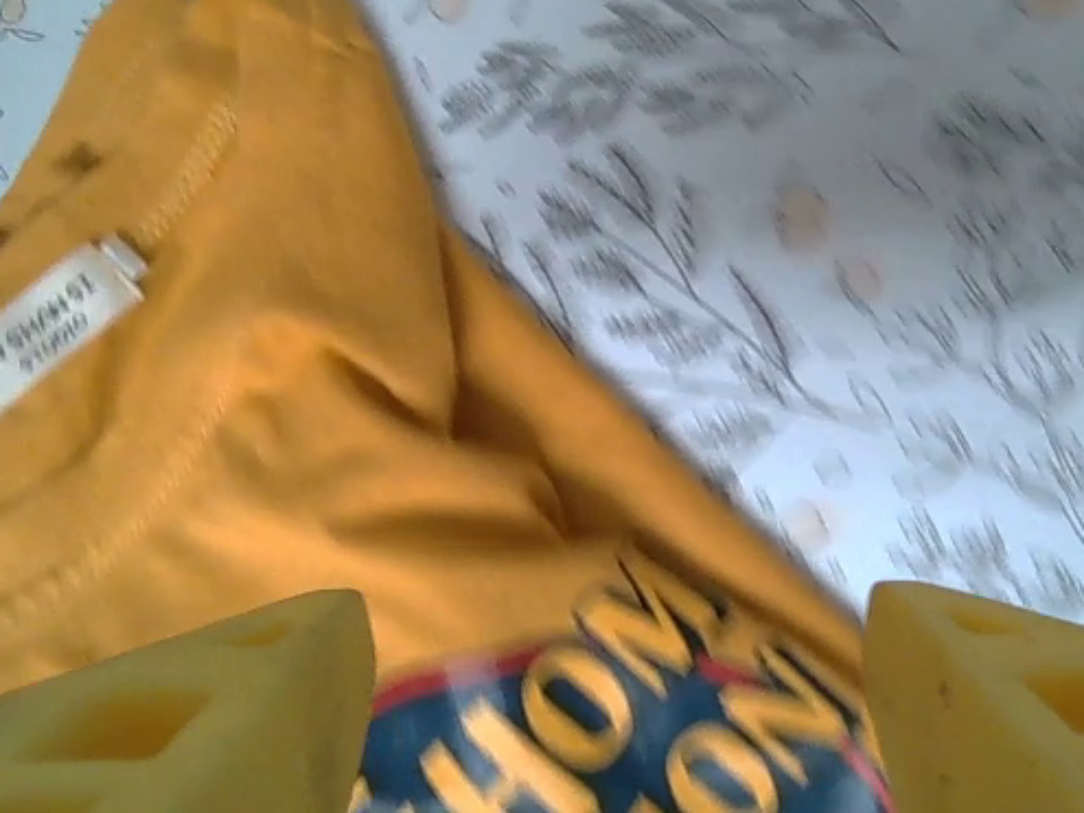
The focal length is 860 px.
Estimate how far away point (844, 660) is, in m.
0.176
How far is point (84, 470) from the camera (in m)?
0.192
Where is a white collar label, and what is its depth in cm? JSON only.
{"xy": [38, 325], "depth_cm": 18.8}
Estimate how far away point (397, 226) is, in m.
0.192
